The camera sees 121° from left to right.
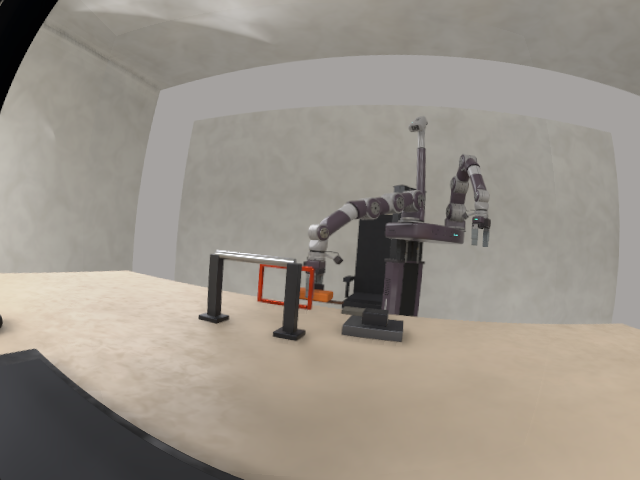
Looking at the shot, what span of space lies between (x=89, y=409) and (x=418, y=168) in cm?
172.7

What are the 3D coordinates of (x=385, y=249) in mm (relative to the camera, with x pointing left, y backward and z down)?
(-640, -2902, 93)

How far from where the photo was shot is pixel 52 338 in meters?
0.353

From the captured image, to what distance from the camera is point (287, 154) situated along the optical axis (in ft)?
15.941

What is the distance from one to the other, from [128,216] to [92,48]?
249.1 centimetres

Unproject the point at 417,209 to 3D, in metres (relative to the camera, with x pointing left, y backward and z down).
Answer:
(-0.470, -1.399, -0.147)

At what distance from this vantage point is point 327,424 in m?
0.294

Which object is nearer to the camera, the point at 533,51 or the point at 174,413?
the point at 174,413

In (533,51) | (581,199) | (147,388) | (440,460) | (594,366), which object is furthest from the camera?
(581,199)

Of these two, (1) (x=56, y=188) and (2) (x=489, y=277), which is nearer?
(1) (x=56, y=188)

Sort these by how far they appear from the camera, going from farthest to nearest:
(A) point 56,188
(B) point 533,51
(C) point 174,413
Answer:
(A) point 56,188
(B) point 533,51
(C) point 174,413

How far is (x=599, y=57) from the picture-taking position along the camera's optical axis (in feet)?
6.077

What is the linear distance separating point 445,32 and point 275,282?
166.02 inches

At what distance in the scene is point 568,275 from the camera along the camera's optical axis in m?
3.510

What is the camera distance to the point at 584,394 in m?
0.294

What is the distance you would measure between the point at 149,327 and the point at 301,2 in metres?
3.010

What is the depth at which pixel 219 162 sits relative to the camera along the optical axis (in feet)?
17.182

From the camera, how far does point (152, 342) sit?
1.524 ft

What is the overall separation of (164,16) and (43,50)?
1608 millimetres

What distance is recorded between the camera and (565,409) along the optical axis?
269mm

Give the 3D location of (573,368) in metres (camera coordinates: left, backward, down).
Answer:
(-0.490, -0.400, 0.248)

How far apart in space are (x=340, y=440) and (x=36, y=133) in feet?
13.227

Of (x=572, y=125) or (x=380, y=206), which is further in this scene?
(x=572, y=125)
